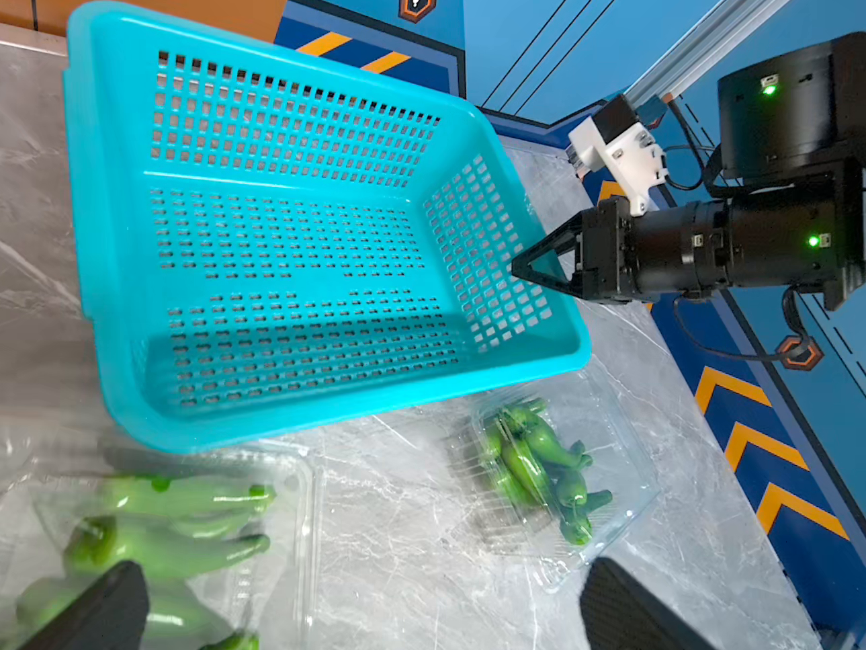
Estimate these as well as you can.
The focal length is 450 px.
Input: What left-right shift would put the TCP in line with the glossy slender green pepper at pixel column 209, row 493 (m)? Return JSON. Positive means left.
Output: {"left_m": 0.100}
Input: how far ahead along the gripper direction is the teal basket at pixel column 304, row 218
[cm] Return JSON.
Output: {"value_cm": 34.6}
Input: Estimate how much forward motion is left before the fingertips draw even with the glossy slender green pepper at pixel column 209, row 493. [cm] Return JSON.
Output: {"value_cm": 14.7}
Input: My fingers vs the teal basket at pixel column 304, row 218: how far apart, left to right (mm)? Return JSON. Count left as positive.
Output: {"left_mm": 59}
